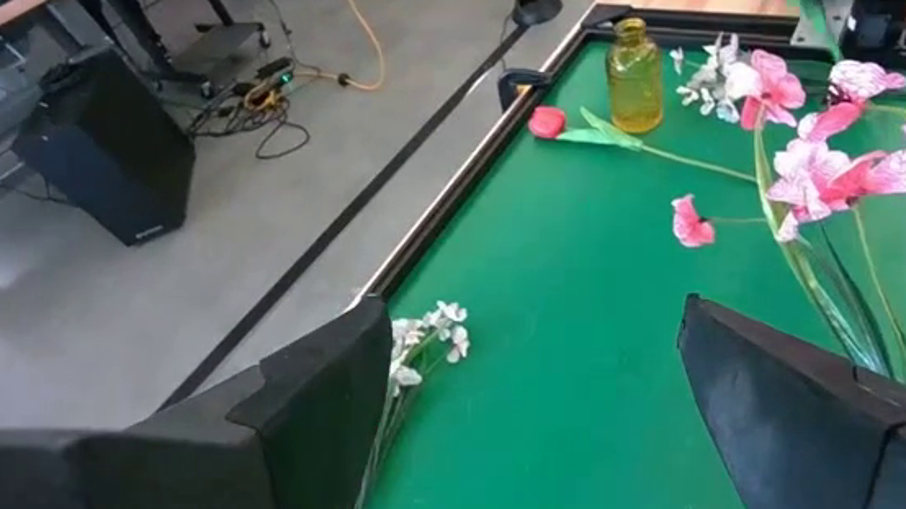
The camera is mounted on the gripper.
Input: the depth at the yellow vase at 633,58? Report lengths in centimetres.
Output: Roughly 59.5 centimetres.
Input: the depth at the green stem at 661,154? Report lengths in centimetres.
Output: Roughly 61.7 centimetres.
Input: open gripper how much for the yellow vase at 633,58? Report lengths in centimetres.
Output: About 6.0 centimetres.
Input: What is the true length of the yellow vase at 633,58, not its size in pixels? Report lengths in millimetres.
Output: About 131 millimetres.
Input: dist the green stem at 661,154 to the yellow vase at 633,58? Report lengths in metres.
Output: Roughly 0.115 metres in a straight line.
